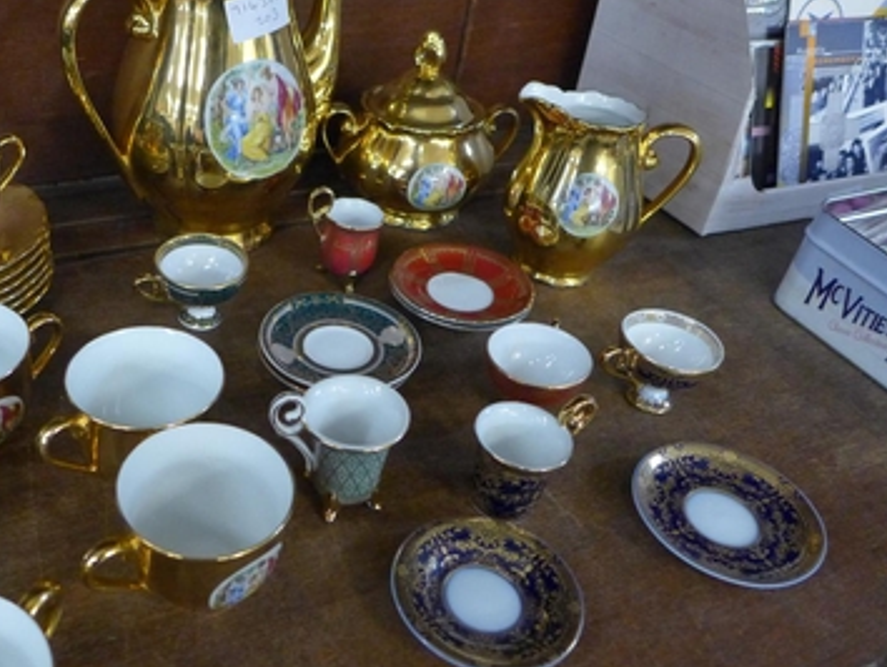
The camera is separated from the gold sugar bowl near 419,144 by 80.5 cm.
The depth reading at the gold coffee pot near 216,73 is 71.6 cm.
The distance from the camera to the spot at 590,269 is 80.7 cm.
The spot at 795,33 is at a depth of 82.9 cm.
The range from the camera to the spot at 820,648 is 59.7 cm.
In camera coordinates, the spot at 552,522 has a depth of 64.4 cm.
